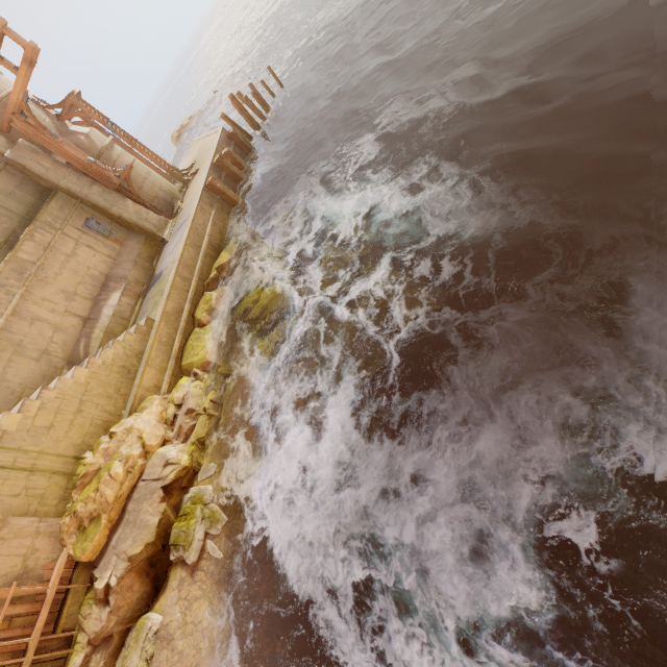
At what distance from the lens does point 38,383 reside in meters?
9.70

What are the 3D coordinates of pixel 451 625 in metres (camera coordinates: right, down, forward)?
(1.47, 3.64, 4.15)

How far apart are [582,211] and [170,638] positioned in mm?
10427

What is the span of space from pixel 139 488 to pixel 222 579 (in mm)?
2929

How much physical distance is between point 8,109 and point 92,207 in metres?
3.47

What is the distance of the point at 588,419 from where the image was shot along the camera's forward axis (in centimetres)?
410

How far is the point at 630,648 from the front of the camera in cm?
323

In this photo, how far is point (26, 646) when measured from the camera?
608cm

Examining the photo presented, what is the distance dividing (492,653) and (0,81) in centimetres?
2065

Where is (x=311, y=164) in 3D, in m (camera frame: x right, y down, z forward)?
(-0.91, -6.88, 13.55)

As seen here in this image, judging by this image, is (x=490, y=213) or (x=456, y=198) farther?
(x=456, y=198)

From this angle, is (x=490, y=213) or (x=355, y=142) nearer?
(x=490, y=213)

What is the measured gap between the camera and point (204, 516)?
7.19 metres

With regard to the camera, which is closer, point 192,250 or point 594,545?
point 594,545

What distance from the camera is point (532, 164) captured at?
6.50 metres

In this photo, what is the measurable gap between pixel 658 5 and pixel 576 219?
4.65m

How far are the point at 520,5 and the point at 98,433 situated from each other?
15.4 m

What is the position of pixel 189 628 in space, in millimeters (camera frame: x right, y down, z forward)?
(-2648, 5419, 6117)

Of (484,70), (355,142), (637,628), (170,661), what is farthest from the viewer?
(355,142)

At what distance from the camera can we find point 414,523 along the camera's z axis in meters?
4.91

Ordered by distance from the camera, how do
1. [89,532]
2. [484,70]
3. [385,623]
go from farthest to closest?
1. [484,70]
2. [89,532]
3. [385,623]

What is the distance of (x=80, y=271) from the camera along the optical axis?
38.4ft

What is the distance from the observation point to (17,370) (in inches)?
372
